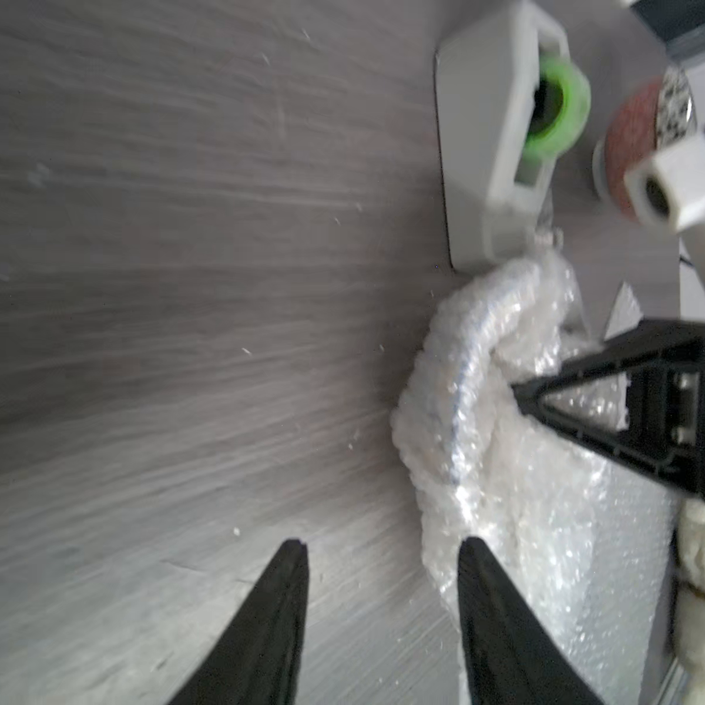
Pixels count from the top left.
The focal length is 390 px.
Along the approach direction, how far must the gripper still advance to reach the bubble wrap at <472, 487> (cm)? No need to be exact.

5

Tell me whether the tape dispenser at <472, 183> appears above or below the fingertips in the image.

above

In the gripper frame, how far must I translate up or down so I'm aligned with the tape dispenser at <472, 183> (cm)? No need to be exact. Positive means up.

6

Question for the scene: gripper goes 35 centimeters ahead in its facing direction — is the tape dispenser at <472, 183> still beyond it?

no

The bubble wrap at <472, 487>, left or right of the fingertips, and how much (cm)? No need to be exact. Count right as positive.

4

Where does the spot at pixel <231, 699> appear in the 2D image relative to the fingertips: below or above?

below

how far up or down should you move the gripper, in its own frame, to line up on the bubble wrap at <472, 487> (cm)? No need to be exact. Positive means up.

-3

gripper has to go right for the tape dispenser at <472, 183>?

yes

